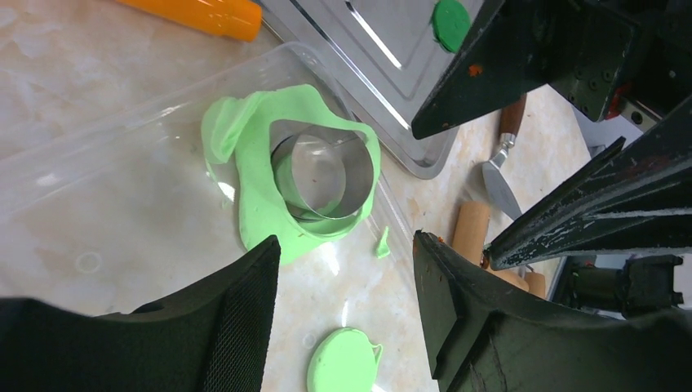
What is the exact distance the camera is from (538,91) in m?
0.534

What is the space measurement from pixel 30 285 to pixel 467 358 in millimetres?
204

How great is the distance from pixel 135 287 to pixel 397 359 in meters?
0.223

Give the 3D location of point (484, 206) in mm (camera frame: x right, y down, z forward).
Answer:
(139, 11, 370)

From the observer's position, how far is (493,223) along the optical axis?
0.428 m

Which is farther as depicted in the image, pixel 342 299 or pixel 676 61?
pixel 342 299

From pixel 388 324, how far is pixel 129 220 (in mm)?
219

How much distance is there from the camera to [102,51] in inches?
7.68

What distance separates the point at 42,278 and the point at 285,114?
15.3 centimetres

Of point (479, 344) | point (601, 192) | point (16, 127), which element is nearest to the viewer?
point (479, 344)

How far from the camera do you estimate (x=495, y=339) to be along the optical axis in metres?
0.066

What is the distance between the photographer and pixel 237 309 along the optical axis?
8.3 centimetres

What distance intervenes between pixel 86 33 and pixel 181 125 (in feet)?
0.216

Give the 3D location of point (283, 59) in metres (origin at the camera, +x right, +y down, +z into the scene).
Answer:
(-0.052, -0.103, 0.266)

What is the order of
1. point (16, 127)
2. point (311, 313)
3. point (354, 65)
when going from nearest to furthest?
point (16, 127) → point (311, 313) → point (354, 65)

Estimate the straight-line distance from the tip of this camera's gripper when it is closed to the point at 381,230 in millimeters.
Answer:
168

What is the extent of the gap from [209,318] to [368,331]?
25.1cm

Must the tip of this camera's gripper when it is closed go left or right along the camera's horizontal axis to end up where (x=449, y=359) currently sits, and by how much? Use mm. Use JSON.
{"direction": "right", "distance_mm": 27}

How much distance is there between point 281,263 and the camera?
0.242 metres

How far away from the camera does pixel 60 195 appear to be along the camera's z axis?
0.589 ft

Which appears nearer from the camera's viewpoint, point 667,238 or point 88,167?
point 667,238

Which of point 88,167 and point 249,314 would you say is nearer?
point 249,314

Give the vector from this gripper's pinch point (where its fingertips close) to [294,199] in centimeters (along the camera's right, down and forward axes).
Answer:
(-3.7, -1.7, 8.2)

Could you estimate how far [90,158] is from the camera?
188mm

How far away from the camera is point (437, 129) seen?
190 millimetres

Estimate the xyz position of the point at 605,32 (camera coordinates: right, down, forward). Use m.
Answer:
(0.104, -0.067, 0.142)

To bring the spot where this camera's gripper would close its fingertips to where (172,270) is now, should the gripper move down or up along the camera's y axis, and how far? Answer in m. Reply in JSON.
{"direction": "down", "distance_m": 0.025}
